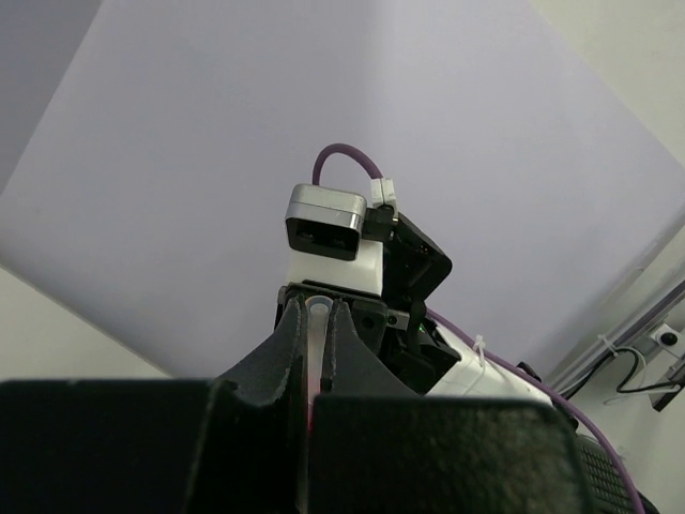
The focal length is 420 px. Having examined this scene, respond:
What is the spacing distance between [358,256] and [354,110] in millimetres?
501

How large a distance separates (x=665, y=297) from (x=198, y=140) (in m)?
0.852

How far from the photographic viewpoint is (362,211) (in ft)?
0.751

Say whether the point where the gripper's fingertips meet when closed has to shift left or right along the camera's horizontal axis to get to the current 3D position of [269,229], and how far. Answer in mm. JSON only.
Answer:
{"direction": "left", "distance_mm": 121}

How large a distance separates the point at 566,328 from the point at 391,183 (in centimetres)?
70.7

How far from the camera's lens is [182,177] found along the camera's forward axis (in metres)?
0.719

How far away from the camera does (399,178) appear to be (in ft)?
2.359

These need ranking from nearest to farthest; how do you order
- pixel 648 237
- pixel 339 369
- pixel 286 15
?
pixel 339 369
pixel 286 15
pixel 648 237

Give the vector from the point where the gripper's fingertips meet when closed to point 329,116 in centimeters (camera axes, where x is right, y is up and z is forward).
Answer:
(-1.4, 25.4, 54.0)

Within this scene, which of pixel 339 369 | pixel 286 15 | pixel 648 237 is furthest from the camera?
pixel 648 237

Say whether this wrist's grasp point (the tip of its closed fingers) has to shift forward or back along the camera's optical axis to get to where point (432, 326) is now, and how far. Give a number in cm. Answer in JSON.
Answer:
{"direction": "forward", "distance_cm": 24.9}

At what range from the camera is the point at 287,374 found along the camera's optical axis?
82mm

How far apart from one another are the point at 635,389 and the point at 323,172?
0.591 meters

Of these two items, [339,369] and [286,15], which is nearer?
[339,369]

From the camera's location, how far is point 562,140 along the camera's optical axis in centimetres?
70.3

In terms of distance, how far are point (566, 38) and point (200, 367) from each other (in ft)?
2.854

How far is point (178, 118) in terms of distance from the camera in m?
0.691

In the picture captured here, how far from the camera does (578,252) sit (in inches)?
29.83

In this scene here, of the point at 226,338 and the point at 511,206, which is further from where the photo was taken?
the point at 226,338

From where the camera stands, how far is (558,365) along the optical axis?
2.703 ft

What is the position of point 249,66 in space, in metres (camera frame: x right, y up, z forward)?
(-0.146, 0.309, 0.668)

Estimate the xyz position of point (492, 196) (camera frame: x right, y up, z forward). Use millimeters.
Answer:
(265, 110, 729)

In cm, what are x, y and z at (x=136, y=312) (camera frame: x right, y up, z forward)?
(-38.8, -9.9, 79.0)

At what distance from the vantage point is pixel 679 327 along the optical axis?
758 mm

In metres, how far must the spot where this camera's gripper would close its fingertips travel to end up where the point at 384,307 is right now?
0.099

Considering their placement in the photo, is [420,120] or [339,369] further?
[420,120]

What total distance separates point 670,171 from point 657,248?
0.138m
